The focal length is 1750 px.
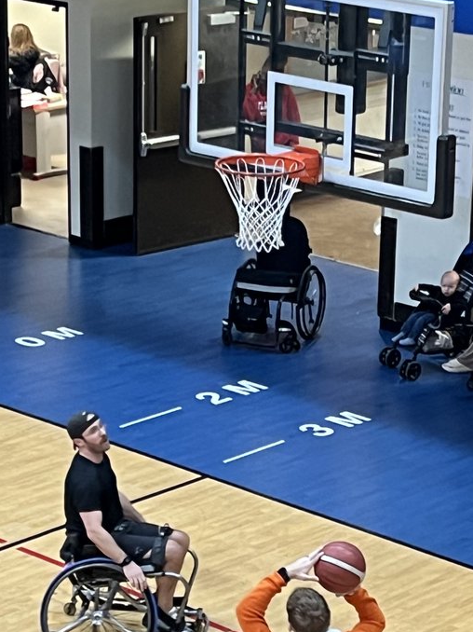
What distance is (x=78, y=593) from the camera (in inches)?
402

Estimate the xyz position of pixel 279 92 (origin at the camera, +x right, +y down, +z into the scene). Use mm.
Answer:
(329, -1688, 13394)

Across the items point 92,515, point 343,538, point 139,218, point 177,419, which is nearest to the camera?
point 92,515

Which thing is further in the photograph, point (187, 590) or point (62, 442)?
point (62, 442)

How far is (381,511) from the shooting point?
12.4 metres

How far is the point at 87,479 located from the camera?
997 centimetres

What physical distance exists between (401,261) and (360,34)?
4.19 metres

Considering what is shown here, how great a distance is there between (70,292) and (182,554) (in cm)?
797

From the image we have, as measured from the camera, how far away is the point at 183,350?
16.1 meters

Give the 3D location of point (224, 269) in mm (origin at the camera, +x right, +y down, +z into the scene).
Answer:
(-125, -494, 18878)

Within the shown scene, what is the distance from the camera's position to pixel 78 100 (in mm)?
19203

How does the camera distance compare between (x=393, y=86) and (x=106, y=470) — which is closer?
(x=106, y=470)

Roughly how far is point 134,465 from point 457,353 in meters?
3.78

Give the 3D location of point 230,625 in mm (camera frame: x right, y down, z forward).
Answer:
(-37, 1890, 10639)

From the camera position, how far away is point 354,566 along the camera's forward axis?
314 inches

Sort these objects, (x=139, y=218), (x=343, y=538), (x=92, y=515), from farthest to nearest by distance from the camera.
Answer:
(x=139, y=218)
(x=343, y=538)
(x=92, y=515)

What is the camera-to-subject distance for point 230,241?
20146 millimetres

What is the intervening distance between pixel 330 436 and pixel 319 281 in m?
2.64

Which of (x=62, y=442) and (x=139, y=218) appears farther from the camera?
(x=139, y=218)

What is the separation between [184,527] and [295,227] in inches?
181

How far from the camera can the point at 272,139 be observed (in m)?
13.6

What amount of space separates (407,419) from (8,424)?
3.25 meters

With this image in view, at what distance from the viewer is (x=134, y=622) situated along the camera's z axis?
34.8 ft
